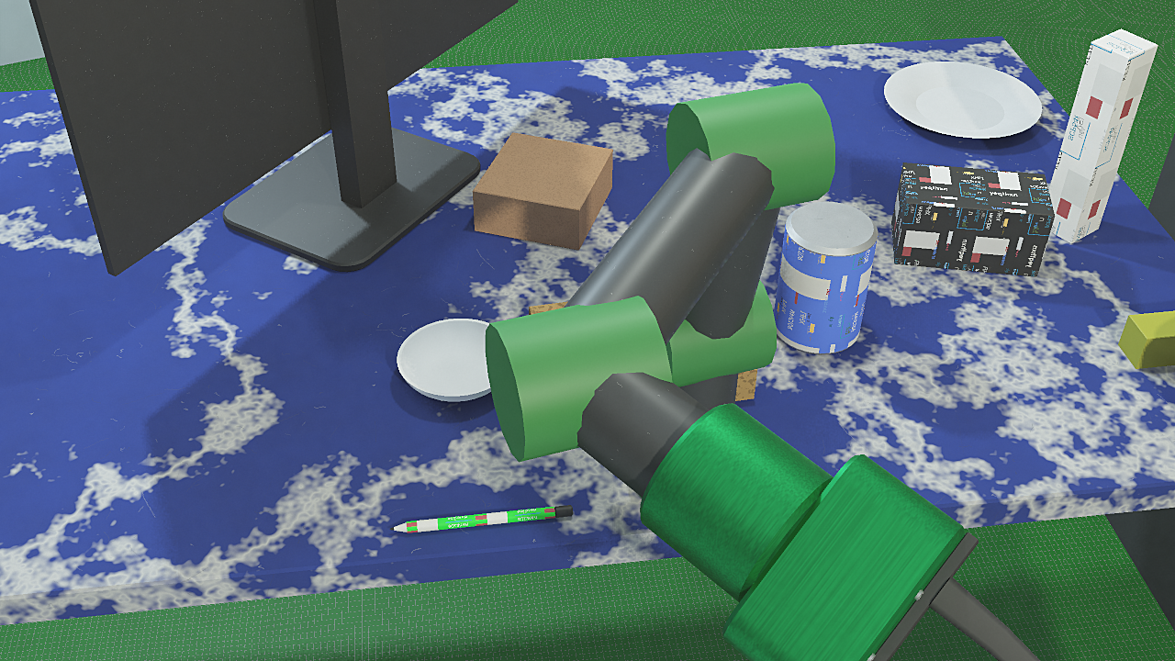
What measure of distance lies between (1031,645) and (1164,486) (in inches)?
33.85

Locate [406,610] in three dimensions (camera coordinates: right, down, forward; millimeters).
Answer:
(-254, 392, 1772)

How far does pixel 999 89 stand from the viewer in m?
1.401

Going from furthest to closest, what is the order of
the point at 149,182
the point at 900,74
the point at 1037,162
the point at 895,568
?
the point at 900,74, the point at 1037,162, the point at 149,182, the point at 895,568

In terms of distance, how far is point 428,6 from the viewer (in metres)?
1.239

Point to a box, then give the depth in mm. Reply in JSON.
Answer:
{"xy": [971, 219], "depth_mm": 1123}

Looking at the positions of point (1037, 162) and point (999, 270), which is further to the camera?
point (1037, 162)

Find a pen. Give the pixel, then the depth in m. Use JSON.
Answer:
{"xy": [485, 519], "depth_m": 0.911}

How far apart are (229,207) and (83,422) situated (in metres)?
0.290

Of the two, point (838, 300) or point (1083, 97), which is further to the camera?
point (1083, 97)

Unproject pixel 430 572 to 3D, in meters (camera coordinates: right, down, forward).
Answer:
(-0.112, 0.173, 0.905)

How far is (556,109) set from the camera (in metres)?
1.377

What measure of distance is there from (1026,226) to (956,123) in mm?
268

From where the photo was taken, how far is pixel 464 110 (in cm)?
137.3

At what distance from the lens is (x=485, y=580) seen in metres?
1.815

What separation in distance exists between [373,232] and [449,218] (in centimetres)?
7.8

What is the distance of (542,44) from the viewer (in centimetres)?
308.9

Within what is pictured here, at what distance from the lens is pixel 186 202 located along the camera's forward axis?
103.7cm

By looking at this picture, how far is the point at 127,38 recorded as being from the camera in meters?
0.926
